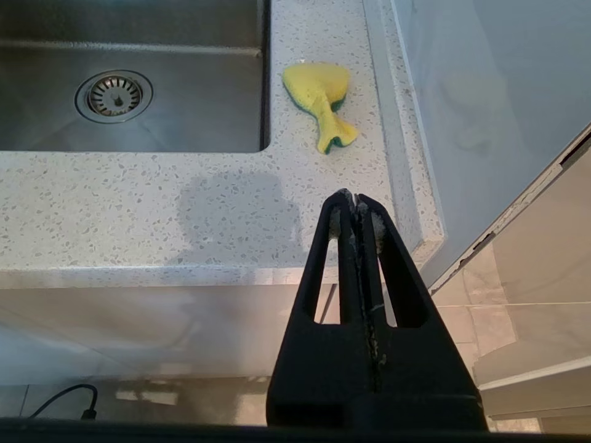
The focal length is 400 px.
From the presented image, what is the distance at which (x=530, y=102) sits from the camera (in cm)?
17.8

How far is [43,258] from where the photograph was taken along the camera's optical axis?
0.29 meters

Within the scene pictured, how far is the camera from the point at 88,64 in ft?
2.17

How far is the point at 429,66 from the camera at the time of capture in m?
0.29

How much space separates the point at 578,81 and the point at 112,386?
1.10 metres

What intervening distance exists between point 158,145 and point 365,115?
1.151ft

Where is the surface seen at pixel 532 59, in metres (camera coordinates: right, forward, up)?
(0.110, 0.175, 0.074)

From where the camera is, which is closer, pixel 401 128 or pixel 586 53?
pixel 586 53

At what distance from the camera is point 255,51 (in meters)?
0.69

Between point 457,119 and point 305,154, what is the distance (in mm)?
130

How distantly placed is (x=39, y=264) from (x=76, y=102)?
1.403 feet

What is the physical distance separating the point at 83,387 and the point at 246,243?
2.999 feet

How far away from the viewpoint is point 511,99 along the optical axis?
7.60 inches

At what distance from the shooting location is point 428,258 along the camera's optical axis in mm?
291

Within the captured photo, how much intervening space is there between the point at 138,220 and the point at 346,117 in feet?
0.65

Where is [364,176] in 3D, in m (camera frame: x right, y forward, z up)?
(0.059, 0.330, 0.037)

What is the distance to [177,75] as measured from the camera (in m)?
0.66

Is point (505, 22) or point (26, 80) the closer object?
point (505, 22)

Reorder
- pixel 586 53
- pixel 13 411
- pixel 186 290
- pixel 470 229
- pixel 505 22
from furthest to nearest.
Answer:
pixel 13 411 → pixel 186 290 → pixel 470 229 → pixel 505 22 → pixel 586 53

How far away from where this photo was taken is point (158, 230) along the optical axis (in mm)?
298

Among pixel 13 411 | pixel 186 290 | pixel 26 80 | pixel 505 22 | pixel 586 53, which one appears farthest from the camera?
pixel 13 411

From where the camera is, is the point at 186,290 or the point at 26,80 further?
the point at 26,80

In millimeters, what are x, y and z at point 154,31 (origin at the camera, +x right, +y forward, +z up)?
(-231, 666, 313)
